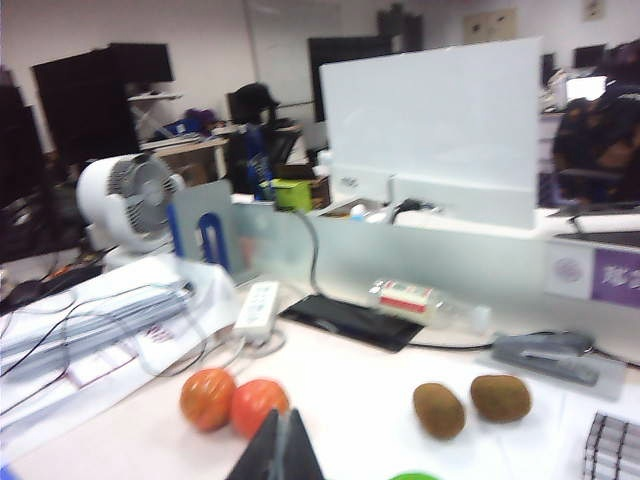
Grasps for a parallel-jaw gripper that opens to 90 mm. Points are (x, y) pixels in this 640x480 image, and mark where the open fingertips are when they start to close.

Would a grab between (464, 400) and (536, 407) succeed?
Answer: Yes

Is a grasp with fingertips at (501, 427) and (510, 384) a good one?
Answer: Yes

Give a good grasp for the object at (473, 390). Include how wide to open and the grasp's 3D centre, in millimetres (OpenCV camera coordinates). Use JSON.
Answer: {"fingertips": [[462, 399], [538, 405]], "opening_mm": 88, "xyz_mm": [215, 203, 565]}

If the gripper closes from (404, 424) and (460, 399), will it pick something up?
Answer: Yes

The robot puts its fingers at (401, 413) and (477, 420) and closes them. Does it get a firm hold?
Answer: Yes

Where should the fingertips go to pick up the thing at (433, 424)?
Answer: [[406, 404], [471, 428]]

